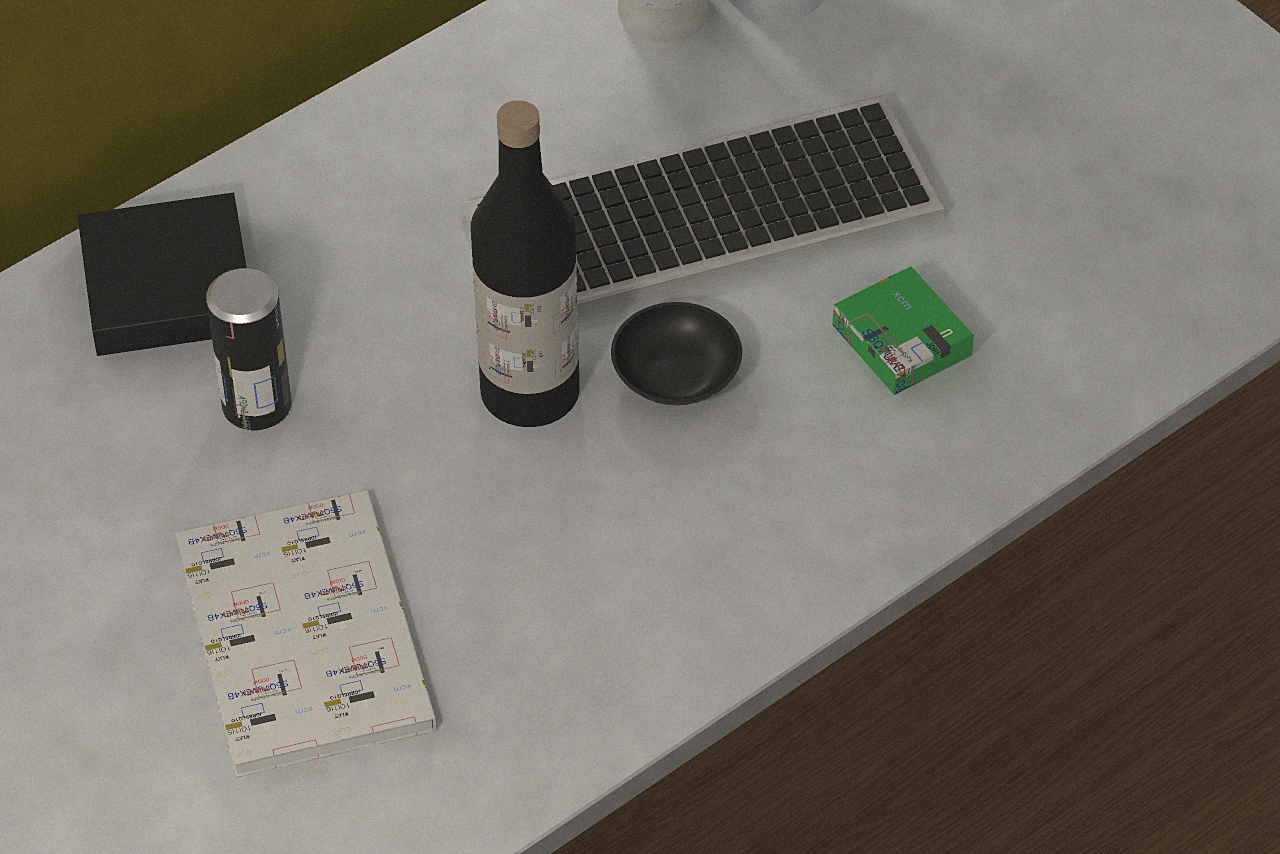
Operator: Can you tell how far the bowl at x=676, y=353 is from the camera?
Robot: 2.89 meters
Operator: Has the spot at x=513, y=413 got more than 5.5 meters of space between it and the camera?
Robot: Nope
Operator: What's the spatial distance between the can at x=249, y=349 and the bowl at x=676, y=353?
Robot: 0.34 meters
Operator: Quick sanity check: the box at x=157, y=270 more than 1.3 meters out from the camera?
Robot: Yep
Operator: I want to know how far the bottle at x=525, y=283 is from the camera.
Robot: 2.72 meters
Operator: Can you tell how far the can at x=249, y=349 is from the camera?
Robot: 2.77 meters
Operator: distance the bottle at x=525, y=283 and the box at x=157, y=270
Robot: 0.35 meters
